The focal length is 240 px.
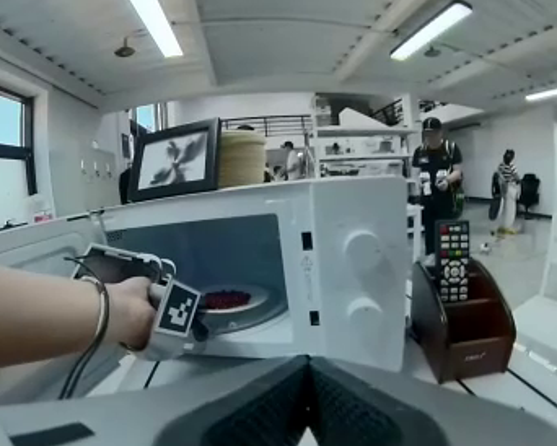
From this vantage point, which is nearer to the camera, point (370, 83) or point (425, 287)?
point (425, 287)

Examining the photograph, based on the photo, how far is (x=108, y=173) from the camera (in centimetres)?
300.0

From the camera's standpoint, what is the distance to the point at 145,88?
3409 mm

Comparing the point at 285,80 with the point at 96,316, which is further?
the point at 285,80

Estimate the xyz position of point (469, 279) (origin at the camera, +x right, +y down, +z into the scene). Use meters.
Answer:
(0.276, 0.080, 0.285)

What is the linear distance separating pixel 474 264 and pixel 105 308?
446 mm

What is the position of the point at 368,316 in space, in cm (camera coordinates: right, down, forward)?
(9.2, 9.8, 23.2)

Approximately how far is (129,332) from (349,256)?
0.725 ft

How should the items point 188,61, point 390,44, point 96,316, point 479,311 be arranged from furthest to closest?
point 188,61, point 390,44, point 479,311, point 96,316

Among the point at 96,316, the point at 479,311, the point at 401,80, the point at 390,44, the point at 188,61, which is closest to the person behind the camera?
the point at 96,316

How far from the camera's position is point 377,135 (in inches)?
142.62

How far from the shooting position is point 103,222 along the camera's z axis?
33.7 centimetres

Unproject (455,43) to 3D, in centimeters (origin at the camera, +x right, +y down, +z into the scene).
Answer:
(215.7, -237.4, 226.2)

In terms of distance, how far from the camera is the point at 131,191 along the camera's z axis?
35.5cm

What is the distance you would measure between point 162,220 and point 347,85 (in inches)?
163.44

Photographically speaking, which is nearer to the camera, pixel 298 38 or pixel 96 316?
pixel 96 316

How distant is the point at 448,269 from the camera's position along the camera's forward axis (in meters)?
0.27

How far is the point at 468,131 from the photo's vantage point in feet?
13.46

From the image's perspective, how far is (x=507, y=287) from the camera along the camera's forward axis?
1586mm

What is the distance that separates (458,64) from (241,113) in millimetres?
3758

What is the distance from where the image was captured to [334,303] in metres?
0.25

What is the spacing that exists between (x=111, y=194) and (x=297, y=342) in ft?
11.82

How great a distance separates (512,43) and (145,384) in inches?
172.13
